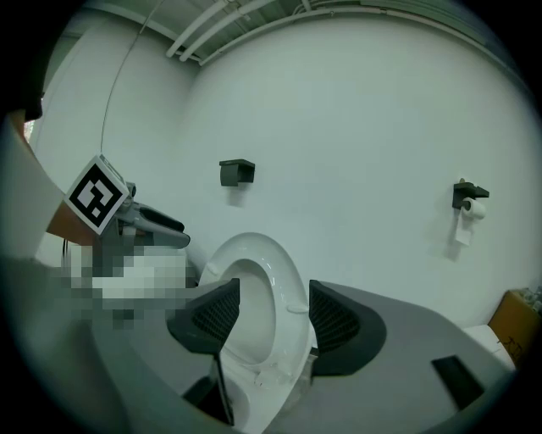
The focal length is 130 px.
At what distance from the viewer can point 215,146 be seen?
2.582 feet

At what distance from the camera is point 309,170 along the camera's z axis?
53.3cm

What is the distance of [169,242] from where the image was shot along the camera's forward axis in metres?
0.148

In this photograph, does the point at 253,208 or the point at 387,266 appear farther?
the point at 253,208

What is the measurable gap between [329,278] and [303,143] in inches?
24.79

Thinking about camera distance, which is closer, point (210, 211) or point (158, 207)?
point (210, 211)

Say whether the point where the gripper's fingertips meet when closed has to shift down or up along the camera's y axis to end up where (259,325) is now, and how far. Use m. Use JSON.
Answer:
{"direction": "down", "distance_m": 0.240}

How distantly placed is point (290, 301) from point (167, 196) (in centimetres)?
159.9

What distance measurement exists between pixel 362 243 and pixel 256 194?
55.3 cm

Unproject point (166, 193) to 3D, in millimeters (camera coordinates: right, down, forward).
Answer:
(-1156, -260, 1156)

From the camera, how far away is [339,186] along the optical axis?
48.2 centimetres

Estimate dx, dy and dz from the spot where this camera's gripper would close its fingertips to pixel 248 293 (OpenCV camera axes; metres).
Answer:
(-0.056, 0.153, 0.206)

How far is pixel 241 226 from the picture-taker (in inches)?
28.77

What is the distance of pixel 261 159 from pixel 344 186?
1.397 feet

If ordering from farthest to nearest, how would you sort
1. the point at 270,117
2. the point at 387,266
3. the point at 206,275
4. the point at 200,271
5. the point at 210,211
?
the point at 200,271, the point at 210,211, the point at 270,117, the point at 387,266, the point at 206,275

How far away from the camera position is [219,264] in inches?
13.58

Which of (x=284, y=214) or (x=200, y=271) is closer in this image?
(x=284, y=214)

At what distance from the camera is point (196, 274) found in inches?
40.53

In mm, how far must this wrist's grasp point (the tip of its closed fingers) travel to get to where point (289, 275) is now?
195

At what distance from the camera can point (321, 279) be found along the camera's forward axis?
543 mm

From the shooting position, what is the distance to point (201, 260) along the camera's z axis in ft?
3.147

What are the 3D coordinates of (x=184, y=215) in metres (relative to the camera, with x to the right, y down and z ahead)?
(-0.800, -0.015, 1.033)

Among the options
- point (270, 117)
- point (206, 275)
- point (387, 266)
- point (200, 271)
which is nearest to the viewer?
point (206, 275)

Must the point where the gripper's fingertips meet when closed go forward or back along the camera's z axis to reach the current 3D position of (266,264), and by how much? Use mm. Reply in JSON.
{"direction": "forward", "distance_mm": 188}

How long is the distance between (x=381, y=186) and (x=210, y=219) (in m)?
0.985

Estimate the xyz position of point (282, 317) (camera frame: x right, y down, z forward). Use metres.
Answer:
(0.023, 0.225, 0.245)

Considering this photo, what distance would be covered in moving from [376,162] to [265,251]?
1.756 feet
